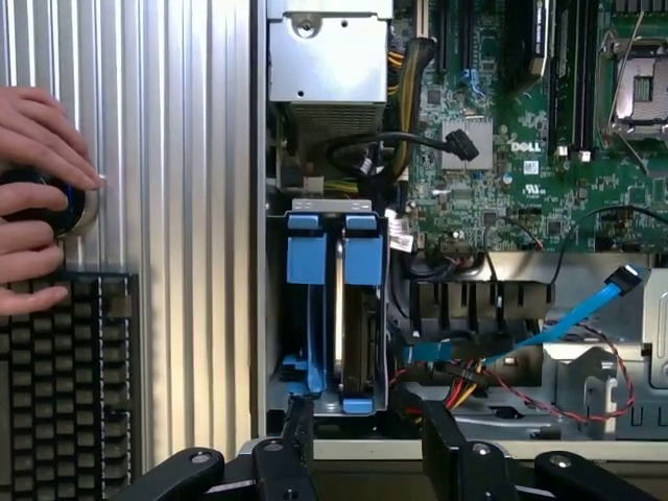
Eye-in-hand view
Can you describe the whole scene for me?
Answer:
An opened computer case fills the right side, with a green circuit board, a metal power supply box, blue plastic drive brackets and various loose cables. On the left is a ridged silvery surface with a person's hand holding a dark round object above a black keyboard. Dark gripper parts reach in from the bottom of the view.
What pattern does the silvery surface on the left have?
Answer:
Straight parallel ridges.
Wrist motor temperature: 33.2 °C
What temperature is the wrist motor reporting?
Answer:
33.2 °C
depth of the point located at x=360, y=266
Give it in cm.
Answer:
23.2 cm
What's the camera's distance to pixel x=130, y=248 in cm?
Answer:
39.2 cm
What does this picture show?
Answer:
It shows an open desktop computer seen from above, next to a ridged metallic surface where a person's hand rests by a black keyboard, with dark gripper fingers at the bottom edge.
